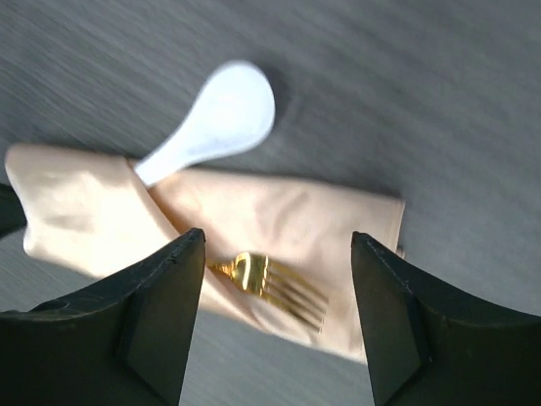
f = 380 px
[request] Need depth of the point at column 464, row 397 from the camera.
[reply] About 62 millimetres.
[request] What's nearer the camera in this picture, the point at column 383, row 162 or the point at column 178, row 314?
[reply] The point at column 178, row 314, it seems.
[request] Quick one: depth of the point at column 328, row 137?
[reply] I'd estimate 210 millimetres.
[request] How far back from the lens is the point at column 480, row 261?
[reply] Roughly 204 millimetres.
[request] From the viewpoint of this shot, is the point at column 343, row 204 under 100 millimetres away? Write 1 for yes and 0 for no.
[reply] 0
